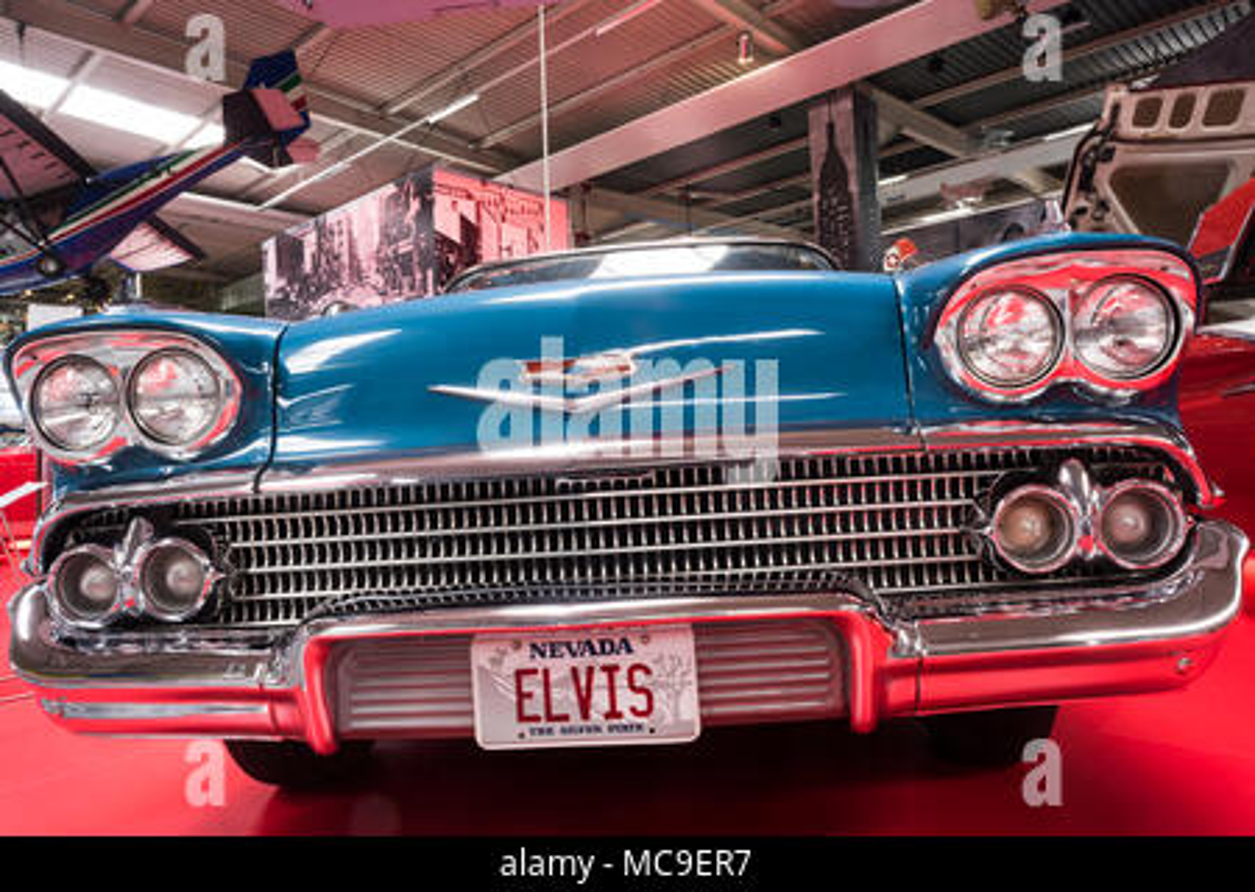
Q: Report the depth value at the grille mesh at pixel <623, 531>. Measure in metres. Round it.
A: 1.5
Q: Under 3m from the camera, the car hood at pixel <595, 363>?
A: yes
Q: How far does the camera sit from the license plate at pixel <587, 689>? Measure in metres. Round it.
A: 1.4
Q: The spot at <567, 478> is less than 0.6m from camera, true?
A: no
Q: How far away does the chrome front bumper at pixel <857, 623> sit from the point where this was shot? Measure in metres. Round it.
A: 1.3
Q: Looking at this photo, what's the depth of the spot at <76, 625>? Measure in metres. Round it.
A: 1.5
